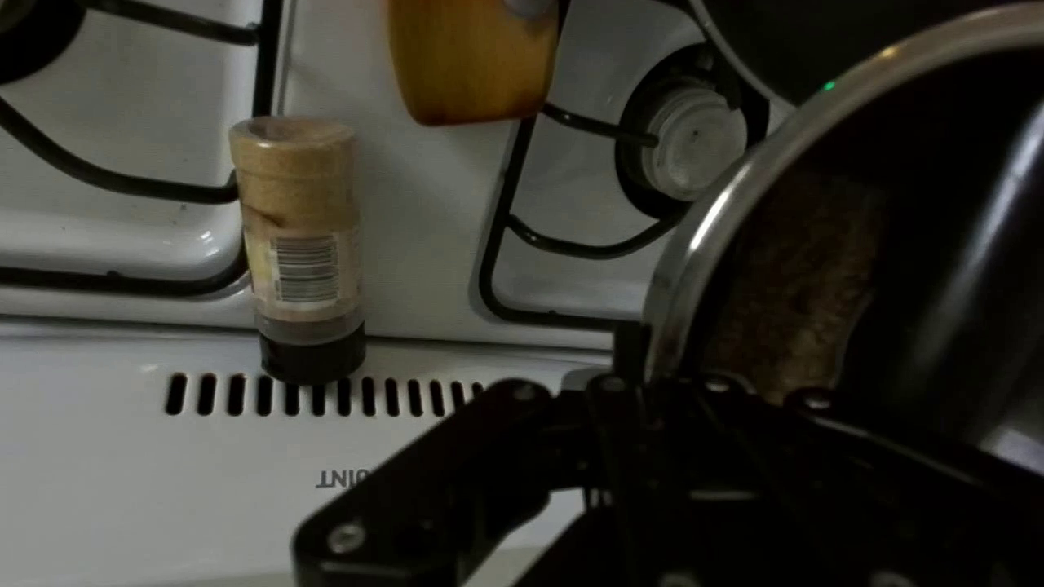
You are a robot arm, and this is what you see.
(1) Planning a pinch grasp on the spice bottle: how wide is it? (in millimetres) Digits only.
Solution: 39
(2) Figure out the length of the spice bottle. (in millimetres) Digits only.
Solution: 106
(3) Could you estimate how far the grates is from the camera? (in millimetres) Digits only.
Solution: 248
